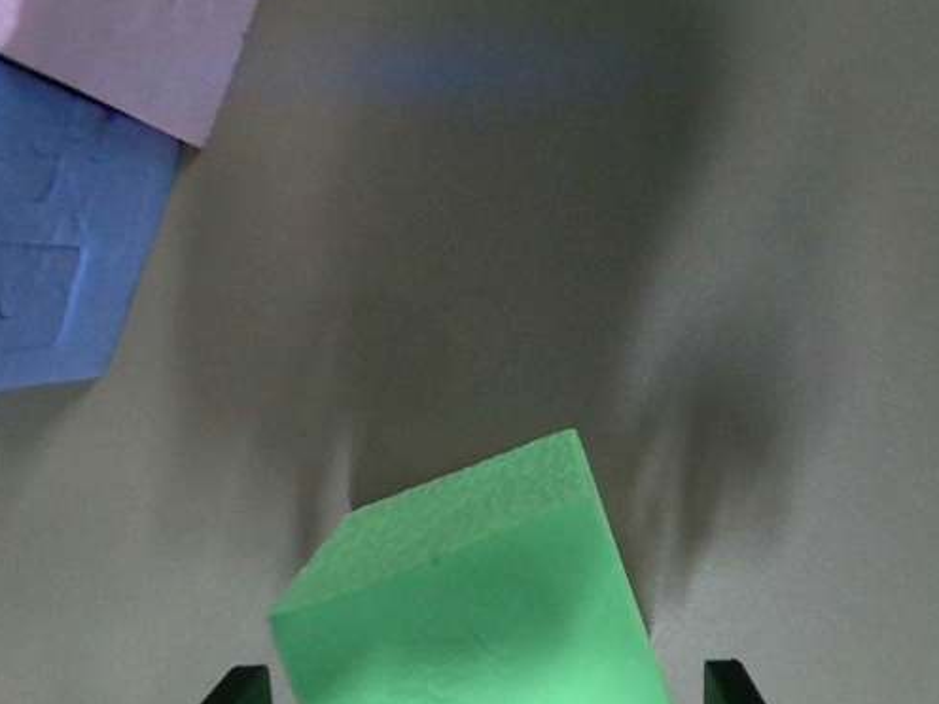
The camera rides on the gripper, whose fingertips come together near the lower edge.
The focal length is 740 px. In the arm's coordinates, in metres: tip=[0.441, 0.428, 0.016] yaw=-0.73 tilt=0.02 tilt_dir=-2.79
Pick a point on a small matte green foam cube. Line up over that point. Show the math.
Small matte green foam cube: at (464, 648)
Spot straight below the gripper: (490, 676)
Offset right in the image: about -0.001 m
Offset up in the image: about 0.027 m
Image right, in the arm's axes = (cos(yaw), sin(yaw)) = (cos(-0.73), sin(-0.73)) = (0.745, -0.667)
Image up, in the arm's axes = (-sin(yaw), cos(yaw)) = (0.667, 0.745)
Move = offset right * image right + offset up * image up = -0.001 * (0.745, -0.667) + 0.027 * (0.667, 0.745) = (0.017, 0.021) m
Goal = tip + move = (0.441, 0.428) + (0.017, 0.021) = (0.458, 0.449) m
Distance to move = sqrt(0.017^2 + 0.021^2) = 0.027 m
Lined up already (within 0.02 m)? 0.027 >= 0.02, so no
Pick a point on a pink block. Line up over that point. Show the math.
Pink block: at (137, 29)
Spot straight below the gripper: (490, 676)
Offset right in the image: about -0.059 m
Offset up in the image: about 0.132 m
Image right, in the arm's axes = (cos(yaw), sin(yaw)) = (cos(-0.73), sin(-0.73)) = (0.745, -0.667)
Image up, in the arm's axes = (-sin(yaw), cos(yaw)) = (0.667, 0.745)
Move = offset right * image right + offset up * image up = -0.059 * (0.745, -0.667) + 0.132 * (0.667, 0.745) = (0.044, 0.138) m
Goal = tip + move = (0.441, 0.428) + (0.044, 0.138) = (0.485, 0.566) m
Distance to move = sqrt(0.044^2 + 0.138^2) = 0.145 m
Lined up already (within 0.02 m)? 0.145 >= 0.02, so no
